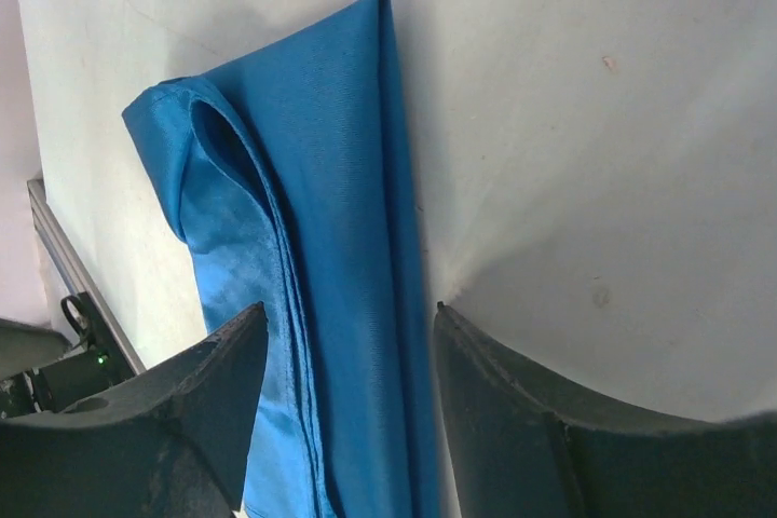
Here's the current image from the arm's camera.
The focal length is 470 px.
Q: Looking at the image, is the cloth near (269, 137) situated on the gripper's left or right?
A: left
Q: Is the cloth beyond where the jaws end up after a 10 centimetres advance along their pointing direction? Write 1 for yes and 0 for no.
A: 0
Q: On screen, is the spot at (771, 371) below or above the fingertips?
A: below
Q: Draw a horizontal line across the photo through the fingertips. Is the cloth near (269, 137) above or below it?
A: above
